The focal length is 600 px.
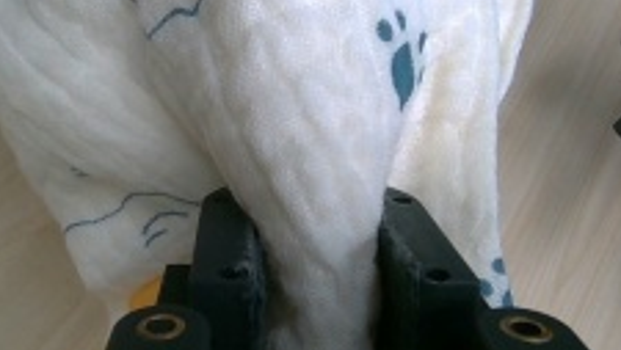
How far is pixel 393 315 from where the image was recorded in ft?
0.27

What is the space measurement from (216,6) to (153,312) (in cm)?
4.2

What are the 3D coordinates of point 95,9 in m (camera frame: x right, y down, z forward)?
(-0.033, -0.025, 0.089)

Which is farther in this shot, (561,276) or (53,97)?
(561,276)

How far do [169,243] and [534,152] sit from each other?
0.24 meters

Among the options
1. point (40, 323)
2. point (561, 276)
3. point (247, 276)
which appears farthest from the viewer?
point (561, 276)

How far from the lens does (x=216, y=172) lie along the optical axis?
9.7 centimetres

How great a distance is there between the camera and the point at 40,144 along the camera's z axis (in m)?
0.10

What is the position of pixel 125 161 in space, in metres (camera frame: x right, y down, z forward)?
(-0.030, -0.002, 0.094)

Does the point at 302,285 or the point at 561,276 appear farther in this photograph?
the point at 561,276

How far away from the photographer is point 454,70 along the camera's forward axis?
10.2 centimetres

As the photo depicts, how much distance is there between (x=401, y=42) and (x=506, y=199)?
0.689 feet

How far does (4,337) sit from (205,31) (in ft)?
0.41

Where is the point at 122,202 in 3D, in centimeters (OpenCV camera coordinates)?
(-3.4, 0.5, 10.4)

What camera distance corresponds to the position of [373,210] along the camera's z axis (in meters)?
0.09

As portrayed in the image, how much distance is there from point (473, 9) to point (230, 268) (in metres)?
0.06

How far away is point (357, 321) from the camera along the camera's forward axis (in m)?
0.09

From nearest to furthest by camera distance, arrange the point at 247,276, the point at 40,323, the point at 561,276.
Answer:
1. the point at 247,276
2. the point at 40,323
3. the point at 561,276

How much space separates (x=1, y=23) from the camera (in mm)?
90

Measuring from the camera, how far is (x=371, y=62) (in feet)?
0.28

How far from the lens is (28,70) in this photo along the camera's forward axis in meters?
0.09

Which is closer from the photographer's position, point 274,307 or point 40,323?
point 274,307
